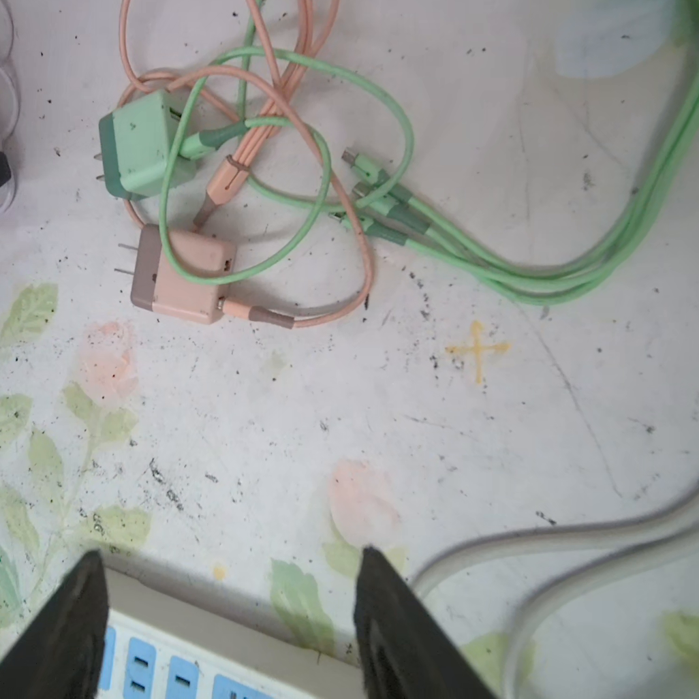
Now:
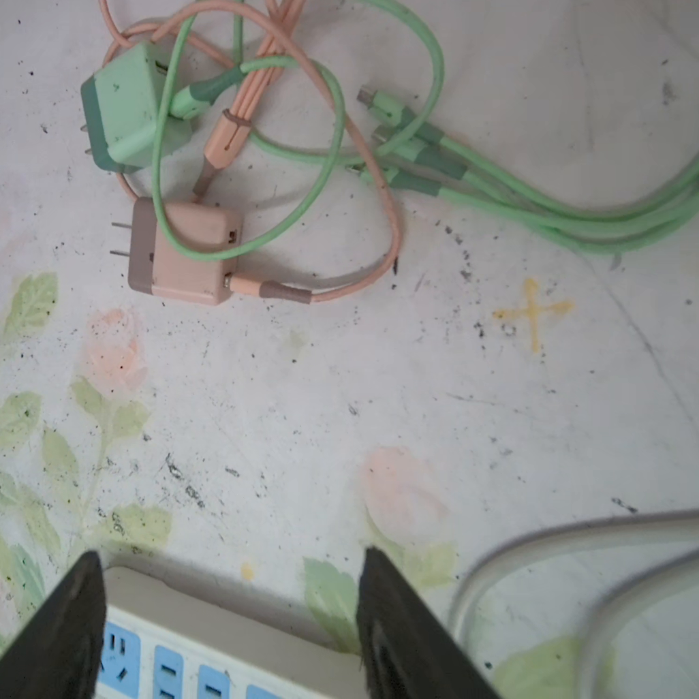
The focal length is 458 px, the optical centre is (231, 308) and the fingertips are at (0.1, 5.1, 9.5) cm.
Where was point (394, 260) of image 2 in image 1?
[365, 297]
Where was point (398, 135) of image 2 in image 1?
[374, 191]
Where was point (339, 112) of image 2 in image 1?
[326, 168]
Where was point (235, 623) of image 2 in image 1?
[206, 619]
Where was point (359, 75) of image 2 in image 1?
[344, 139]
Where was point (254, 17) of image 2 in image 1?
[259, 84]
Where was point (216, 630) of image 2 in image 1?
[189, 625]
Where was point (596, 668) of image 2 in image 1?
[519, 660]
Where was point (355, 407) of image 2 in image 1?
[325, 423]
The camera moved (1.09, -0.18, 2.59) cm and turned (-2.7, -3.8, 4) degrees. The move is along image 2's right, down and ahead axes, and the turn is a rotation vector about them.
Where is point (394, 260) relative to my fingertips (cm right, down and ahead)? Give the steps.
Same point in image 1: (365, 297)
Lens distortion: small
Corrected for the turn = (365, 297) rotated by (2.7, 3.8, -4) degrees = (397, 264)
Disparity in y = 264 − 260 = 4 px, too small to triangulate
Estimated depth ≈ 19.6 cm
Right of the camera ≈ 7.0 cm
Down from the camera ≈ -1.9 cm
From the fingertips = (right, down, depth) − fingertips = (7.0, -1.9, 19.6) − (0.1, 5.1, 9.5) = (6.9, -7.0, 10.1) cm
Would closing now pinch that exact spot? no
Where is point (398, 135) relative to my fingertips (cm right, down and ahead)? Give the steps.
Same point in image 1: (374, 191)
Lens distortion: small, but non-square pixels can throw off triangulation
Estimated depth ≈ 18.0 cm
Right of the camera ≈ 6.6 cm
Down from the camera ≈ -6.3 cm
From the fingertips = (right, down, depth) − fingertips = (6.6, -6.3, 18.0) − (0.1, 5.1, 9.5) = (6.5, -11.4, 8.5) cm
Would closing now pinch that exact spot? no
